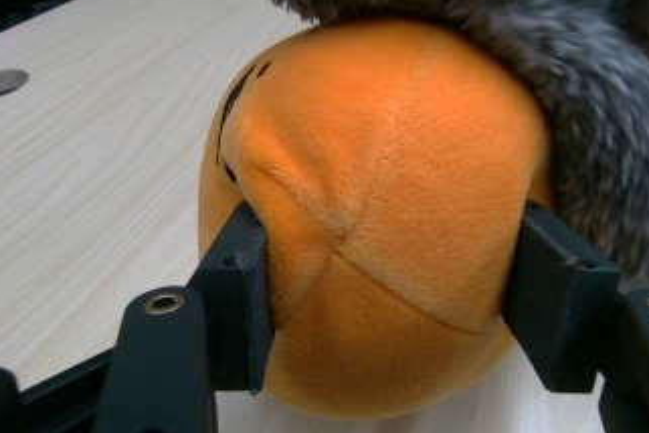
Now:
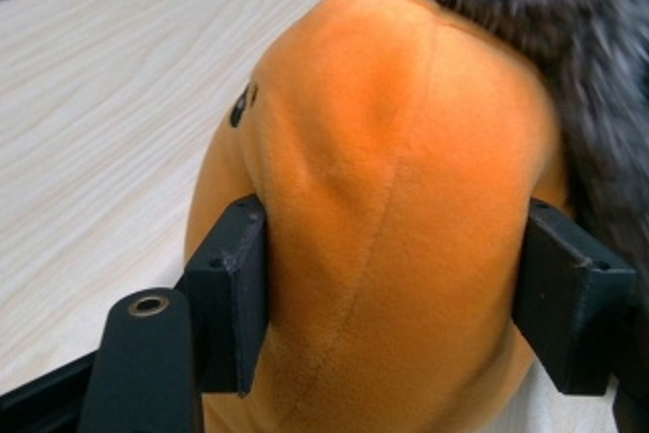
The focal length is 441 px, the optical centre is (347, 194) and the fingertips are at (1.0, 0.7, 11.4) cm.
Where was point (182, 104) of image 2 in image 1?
[171, 165]
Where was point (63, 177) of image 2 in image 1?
[65, 249]
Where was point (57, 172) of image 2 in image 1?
[59, 246]
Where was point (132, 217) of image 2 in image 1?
[130, 279]
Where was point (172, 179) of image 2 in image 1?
[165, 237]
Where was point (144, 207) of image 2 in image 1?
[140, 268]
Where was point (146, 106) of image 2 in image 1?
[137, 172]
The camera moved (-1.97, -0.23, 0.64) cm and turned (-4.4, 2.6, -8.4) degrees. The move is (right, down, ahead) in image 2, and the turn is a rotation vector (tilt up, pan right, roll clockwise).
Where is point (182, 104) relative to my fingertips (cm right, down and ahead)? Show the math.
In image 1: (171, 165)
Lens distortion: small
Corrected for the turn = (171, 165) rotated by (4.4, -2.6, 8.4) degrees = (154, 102)
Parallax in x = 154 - 182 = -28 px
Pixels from centre = 154 - 347 = -193 px
Depth = (focal length × move right - pixels from centre × move ahead) / parallax = (441 × (-1.97) - (-193) × 0.64) / (-28) = (-868.77 - (-123.52)) / (-28) = -745.25 / (-28) = 26.6 cm
Right of the camera = (x - centre x) × depth / focal length = (182 - 347) × 26.6 / 441 = -10.0 cm
Down from the camera = (y - centre y) × depth / focal length = (104 - 194) × 26.6 / 441 = -5.4 cm
From the fingertips = (right, down, depth) - fingertips = (-10.0, -5.4, 26.6) - (1.0, 0.7, 11.4) = (-11.0, -6.1, 15.2) cm
Would closing now pinch that exact spot? no
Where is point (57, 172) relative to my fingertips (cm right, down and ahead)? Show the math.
In image 1: (59, 246)
Lens distortion: small
Corrected for the turn = (59, 246) rotated by (4.4, -2.6, 8.4) degrees = (28, 168)
Parallax in x = 28 - 57 = -29 px
Pixels from centre = 28 - 347 = -319 px
Depth = (focal length × move right - pixels from centre × move ahead) / parallax = (441 × (-1.97) - (-319) × 0.64) / (-29) = (-868.77 - (-204.16)) / (-29) = -664.61 / (-29) = 22.9 cm
Right of the camera ≈ -15.3 cm
Down from the camera ≈ -1.1 cm
From the fingertips = (right, down, depth) - fingertips = (-15.3, -1.1, 22.9) - (1.0, 0.7, 11.4) = (-16.3, -1.8, 11.5) cm
Would closing now pinch that exact spot? no
